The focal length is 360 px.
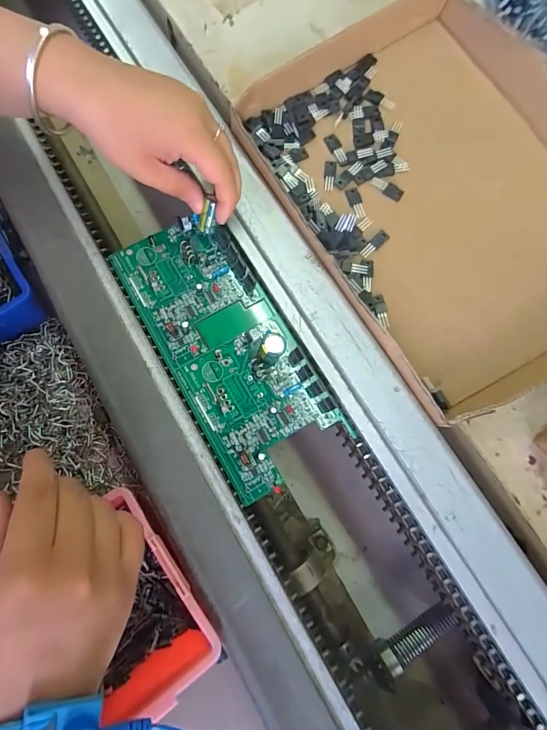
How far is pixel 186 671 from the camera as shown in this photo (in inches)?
8.44

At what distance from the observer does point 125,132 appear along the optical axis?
215 mm

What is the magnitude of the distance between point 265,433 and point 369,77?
327 mm

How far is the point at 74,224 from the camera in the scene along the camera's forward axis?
27.1 centimetres

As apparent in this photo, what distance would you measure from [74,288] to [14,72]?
134mm

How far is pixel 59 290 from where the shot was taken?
25.7cm

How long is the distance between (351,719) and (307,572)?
8.7 centimetres

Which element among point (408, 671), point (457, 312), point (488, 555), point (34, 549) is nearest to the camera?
point (34, 549)

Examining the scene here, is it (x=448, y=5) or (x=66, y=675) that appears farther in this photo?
(x=448, y=5)

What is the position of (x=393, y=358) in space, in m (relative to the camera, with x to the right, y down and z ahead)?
(0.084, -0.005, 0.273)

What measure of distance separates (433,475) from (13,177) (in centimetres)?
40.1

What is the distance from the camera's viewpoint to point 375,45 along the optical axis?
331 mm

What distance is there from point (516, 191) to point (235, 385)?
0.288 metres

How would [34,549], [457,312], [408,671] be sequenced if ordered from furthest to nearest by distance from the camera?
[408,671]
[457,312]
[34,549]

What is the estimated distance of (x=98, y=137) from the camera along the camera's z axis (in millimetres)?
218

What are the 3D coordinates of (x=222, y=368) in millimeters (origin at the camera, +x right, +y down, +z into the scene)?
(-42, 2, 271)

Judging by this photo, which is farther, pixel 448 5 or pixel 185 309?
pixel 448 5

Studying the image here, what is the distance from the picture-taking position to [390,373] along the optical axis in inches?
10.83

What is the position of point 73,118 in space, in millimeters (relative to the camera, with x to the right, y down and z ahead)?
(-128, -157, 212)

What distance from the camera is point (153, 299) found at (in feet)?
0.904

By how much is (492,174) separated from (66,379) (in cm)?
40.4

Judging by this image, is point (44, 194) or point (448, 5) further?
point (448, 5)

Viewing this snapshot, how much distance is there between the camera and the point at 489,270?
0.319 meters
